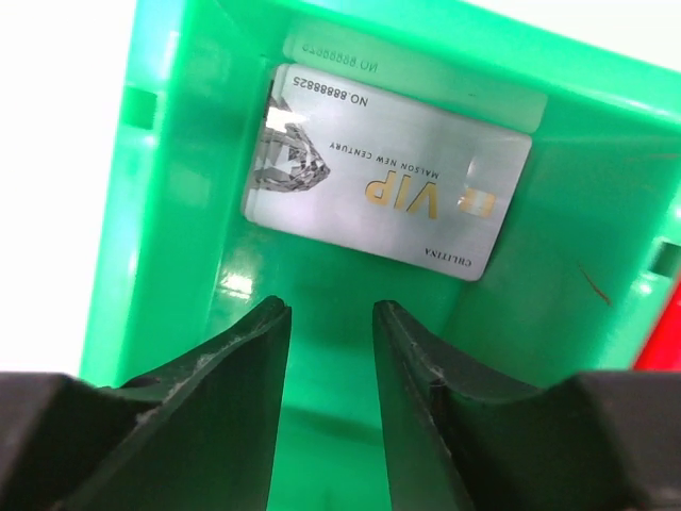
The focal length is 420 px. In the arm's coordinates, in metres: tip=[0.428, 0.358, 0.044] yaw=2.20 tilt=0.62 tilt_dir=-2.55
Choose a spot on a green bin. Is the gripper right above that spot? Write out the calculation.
Green bin: pixel (170, 213)
Going straight down, the gripper lands at: (330, 288)
Error right in the image ≈ -0.039 m
Error up in the image ≈ 0.038 m
Image right, in the arm's axes = (cos(yaw), sin(yaw)) = (cos(2.20), sin(2.20)) = (-0.589, 0.808)
Image up, in the arm's axes = (-sin(yaw), cos(yaw)) = (-0.808, -0.589)
Move = error right × image right + error up × image up = -0.039 × (-0.589, 0.808) + 0.038 × (-0.808, -0.589) = (-0.008, -0.054) m
Goal = tip + move = (0.428, 0.358) + (-0.008, -0.054) = (0.420, 0.304) m
Length of the move = √((-0.008)² + (-0.054)²) = 0.055 m
Lined up (within 0.02 m)? 0.055 ≥ 0.02, so no
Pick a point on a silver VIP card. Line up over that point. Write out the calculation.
Silver VIP card: pixel (388, 186)
Going straight down, the gripper lands at: (330, 288)
Error right in the image ≈ 0.020 m
Error up in the image ≈ 0.041 m
Image right, in the arm's axes = (cos(yaw), sin(yaw)) = (cos(2.20), sin(2.20)) = (-0.589, 0.808)
Image up, in the arm's axes = (-sin(yaw), cos(yaw)) = (-0.808, -0.589)
Move = error right × image right + error up × image up = 0.020 × (-0.589, 0.808) + 0.041 × (-0.808, -0.589) = (-0.045, -0.008) m
Goal = tip + move = (0.428, 0.358) + (-0.045, -0.008) = (0.383, 0.350) m
Length of the move = √((-0.045)² + (-0.008)²) = 0.046 m
Lined up before the move (within 0.02 m)? 0.046 ≥ 0.02, so no
